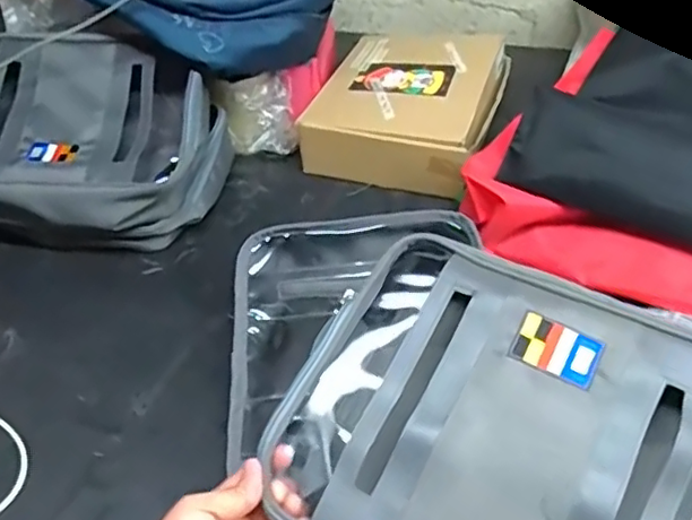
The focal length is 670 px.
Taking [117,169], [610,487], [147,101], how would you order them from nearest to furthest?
[610,487], [117,169], [147,101]

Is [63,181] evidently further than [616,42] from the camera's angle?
No

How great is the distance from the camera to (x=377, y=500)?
0.39 meters

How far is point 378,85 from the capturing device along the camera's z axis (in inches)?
33.40

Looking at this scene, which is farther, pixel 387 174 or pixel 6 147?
pixel 387 174

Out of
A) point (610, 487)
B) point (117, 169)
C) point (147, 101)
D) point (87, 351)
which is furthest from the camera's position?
point (147, 101)

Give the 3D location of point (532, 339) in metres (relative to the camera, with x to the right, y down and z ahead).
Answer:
(0.116, 0.050, 0.414)

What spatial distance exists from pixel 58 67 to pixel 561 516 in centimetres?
69.0

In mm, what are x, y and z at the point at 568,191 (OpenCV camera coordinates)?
(220, -68, 659)

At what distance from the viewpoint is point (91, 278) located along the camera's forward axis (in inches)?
27.38

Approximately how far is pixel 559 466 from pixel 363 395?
123 millimetres

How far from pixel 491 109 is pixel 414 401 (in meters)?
0.52

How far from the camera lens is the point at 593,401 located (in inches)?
15.53

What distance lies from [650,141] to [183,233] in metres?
0.49

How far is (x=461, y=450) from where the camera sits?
0.39m

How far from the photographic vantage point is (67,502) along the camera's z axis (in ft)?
1.66

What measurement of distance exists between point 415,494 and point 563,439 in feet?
0.30

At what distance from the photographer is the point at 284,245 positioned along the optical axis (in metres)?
0.63

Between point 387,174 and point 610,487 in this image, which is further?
point 387,174

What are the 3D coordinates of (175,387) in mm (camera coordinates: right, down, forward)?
(-151, 113, 589)

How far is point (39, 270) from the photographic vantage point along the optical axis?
704mm

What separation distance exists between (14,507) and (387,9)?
0.97 m

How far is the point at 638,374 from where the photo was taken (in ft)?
1.30
